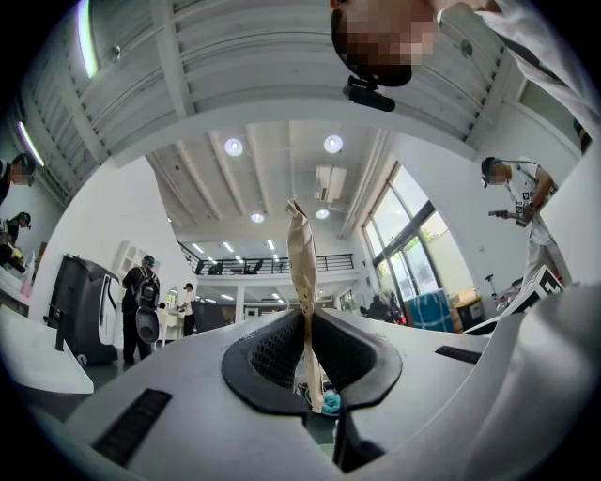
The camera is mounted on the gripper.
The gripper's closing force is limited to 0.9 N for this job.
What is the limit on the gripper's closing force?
The closing force is limited to 0.9 N.

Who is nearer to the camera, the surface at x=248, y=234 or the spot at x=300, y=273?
Of the surface at x=248, y=234 and the spot at x=300, y=273, the shallower in depth is the spot at x=300, y=273.

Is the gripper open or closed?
The gripper is closed on a thin, pale brown item.

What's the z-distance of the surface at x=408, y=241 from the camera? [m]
By my estimate, the surface at x=408, y=241 is 3.35 m from the camera.

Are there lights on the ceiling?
Yes, several lights.

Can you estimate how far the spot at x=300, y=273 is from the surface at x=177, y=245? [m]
The vector from the surface at x=177, y=245 to the spot at x=300, y=273 has a length of 4.62 m.

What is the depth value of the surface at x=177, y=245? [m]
From the viewpoint of this photo, the surface at x=177, y=245 is 3.12 m away.

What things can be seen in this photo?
Gripper, pale brown item, people in caps, large windows, ceiling lights, railing, dark wheeled case, boxes.

